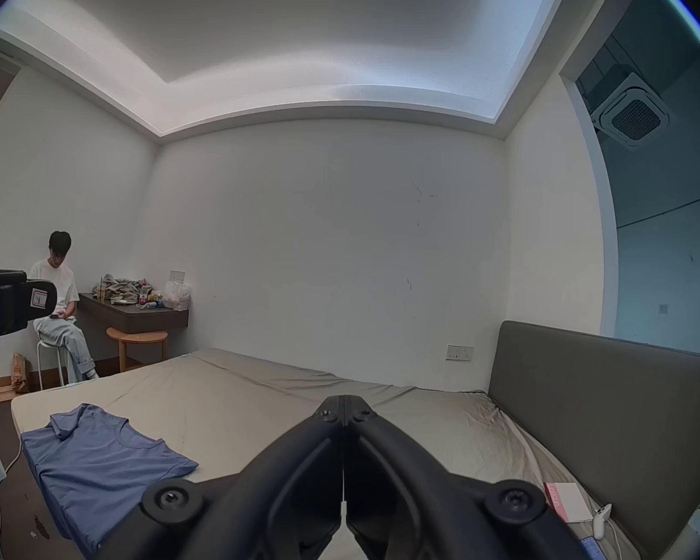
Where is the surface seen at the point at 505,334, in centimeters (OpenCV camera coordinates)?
(95.1, 31.8, 130.2)

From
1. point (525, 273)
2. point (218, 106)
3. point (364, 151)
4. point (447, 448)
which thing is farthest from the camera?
point (218, 106)

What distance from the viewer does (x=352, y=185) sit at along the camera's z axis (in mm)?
1631

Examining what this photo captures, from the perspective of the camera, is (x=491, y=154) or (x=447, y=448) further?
(x=491, y=154)

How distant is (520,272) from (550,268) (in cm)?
32.2

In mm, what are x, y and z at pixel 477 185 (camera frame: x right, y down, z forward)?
(898, -676, 1536)

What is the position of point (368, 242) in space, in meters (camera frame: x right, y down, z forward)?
(0.121, -0.242, 1.583)

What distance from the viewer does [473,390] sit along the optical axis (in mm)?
1418

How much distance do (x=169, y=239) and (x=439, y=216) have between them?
7.191 feet

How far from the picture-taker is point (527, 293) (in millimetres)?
1208

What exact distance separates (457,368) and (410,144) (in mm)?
1583

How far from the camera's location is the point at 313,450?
0.069 meters

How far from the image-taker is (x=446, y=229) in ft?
5.035

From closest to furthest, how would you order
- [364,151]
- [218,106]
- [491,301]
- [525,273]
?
[525,273] → [491,301] → [364,151] → [218,106]

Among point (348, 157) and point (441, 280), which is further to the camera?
point (348, 157)

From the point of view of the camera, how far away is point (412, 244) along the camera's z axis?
5.088 ft

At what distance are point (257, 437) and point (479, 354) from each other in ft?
4.543

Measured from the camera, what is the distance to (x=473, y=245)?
1.506m

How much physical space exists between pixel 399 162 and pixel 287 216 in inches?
34.41

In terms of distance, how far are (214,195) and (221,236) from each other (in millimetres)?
382

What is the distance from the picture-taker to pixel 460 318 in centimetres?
147.5

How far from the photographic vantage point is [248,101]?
174.9 cm

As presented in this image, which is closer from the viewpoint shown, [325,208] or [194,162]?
[325,208]
